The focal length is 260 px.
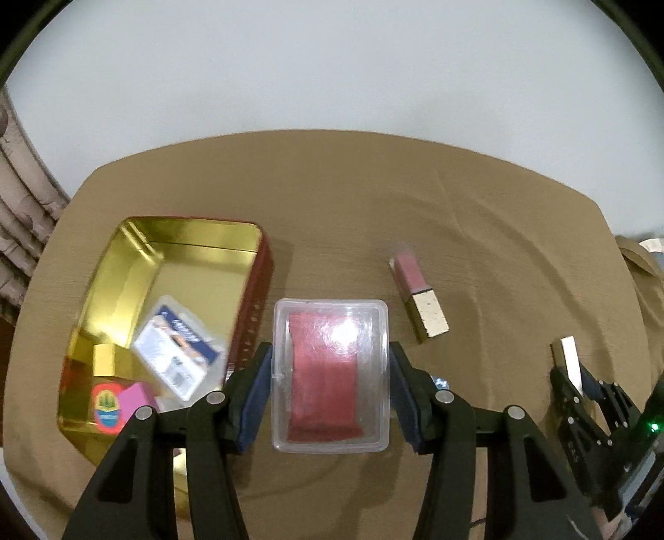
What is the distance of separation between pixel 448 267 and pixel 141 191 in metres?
0.416

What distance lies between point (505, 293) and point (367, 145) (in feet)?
0.848

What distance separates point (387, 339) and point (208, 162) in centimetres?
34.4

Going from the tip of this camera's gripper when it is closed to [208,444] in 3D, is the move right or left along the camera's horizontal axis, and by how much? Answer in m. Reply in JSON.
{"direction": "left", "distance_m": 0.034}

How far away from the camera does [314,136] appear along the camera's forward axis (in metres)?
0.333

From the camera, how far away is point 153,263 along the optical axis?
219mm

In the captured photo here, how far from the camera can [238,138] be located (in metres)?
0.339

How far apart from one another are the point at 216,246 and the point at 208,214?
60mm

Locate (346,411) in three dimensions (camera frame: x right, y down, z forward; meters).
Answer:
(0.005, 0.054, 0.097)

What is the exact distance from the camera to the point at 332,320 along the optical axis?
11.1cm

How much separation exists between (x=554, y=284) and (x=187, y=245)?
40.1 cm

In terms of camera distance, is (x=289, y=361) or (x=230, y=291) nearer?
(x=289, y=361)

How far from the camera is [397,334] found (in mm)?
191

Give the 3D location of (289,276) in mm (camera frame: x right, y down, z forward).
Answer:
(-37, -3, 219)

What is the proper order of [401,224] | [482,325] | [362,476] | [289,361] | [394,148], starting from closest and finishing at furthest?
1. [289,361]
2. [362,476]
3. [482,325]
4. [401,224]
5. [394,148]

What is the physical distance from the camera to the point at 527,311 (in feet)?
0.660

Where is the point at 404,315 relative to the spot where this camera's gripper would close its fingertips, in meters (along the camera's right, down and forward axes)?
(0.056, -0.008, 0.067)

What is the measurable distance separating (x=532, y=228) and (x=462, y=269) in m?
0.147

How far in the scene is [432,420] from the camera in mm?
70

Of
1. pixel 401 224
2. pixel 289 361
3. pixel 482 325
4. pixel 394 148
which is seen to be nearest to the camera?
pixel 289 361

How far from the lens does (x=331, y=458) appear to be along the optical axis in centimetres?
15.0

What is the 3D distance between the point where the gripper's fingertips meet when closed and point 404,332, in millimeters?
83

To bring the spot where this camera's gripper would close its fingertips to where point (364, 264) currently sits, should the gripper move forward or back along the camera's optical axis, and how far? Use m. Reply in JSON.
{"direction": "forward", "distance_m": 0.092}

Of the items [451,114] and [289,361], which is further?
[451,114]

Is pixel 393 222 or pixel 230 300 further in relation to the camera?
pixel 393 222

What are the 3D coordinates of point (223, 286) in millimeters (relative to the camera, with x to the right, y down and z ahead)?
(-95, 5, 208)

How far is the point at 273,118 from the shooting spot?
354 mm
